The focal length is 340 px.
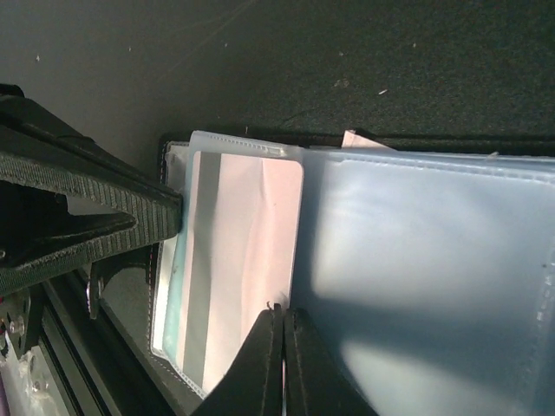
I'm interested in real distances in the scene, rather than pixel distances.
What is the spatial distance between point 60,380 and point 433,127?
0.284 m

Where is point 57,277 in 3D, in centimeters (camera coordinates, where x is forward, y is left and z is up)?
(25.4, 16.4, -5.2)

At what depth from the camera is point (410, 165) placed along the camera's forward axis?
0.252 ft

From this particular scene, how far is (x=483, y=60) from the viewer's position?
2.86 inches

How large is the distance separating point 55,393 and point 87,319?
6.8cm

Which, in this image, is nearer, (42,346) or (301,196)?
(301,196)

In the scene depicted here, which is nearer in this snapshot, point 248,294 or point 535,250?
point 535,250

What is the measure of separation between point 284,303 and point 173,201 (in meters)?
0.060

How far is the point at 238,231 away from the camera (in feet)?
0.344

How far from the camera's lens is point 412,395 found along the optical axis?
0.244ft

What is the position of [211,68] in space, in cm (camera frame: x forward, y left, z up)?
(13.2, 2.5, 5.5)

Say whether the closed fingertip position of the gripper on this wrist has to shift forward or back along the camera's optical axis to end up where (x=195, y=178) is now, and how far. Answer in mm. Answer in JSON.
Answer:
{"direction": "forward", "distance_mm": 24}

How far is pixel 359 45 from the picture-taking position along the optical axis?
92mm

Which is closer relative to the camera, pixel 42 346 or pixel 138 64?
pixel 138 64

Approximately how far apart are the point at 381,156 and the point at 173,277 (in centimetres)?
8.8

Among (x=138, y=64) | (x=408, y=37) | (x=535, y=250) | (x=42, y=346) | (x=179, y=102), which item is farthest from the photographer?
(x=42, y=346)

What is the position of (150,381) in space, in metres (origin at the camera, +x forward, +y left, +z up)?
(0.171, 0.063, -0.088)

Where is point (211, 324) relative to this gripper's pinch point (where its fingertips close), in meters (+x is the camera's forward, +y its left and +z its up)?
(0.019, 0.024, -0.006)

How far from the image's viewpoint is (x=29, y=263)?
12.2 centimetres

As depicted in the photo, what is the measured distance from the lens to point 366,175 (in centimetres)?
8.3

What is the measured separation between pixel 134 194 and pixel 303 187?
0.205 feet

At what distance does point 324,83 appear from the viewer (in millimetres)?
99

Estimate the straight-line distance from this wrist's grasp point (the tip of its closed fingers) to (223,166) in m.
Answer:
0.053

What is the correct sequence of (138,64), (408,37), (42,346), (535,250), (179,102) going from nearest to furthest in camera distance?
(535,250) < (408,37) < (179,102) < (138,64) < (42,346)

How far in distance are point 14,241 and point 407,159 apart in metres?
0.137

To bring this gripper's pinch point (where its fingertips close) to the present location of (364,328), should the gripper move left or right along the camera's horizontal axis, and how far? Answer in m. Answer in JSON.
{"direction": "right", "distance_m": 0.019}

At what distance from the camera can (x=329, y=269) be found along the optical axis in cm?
8.8
